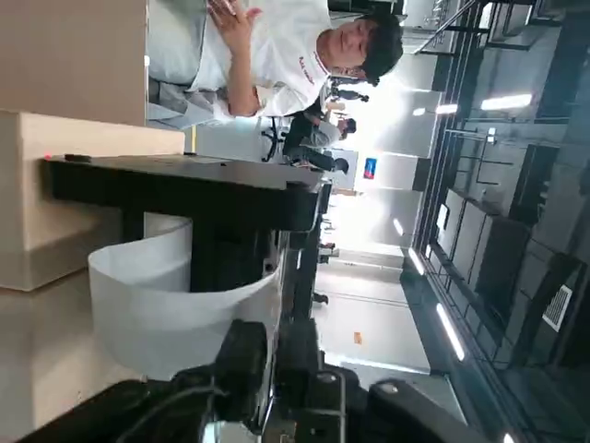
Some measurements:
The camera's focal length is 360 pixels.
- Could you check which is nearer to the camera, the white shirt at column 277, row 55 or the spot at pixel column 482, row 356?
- the white shirt at column 277, row 55
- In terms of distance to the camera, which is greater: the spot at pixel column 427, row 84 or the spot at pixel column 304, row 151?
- the spot at pixel column 427, row 84
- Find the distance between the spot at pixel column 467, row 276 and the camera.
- around 5.54 metres
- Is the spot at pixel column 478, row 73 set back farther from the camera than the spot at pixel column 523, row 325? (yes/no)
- yes
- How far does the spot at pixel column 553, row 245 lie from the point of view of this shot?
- around 3.56 metres
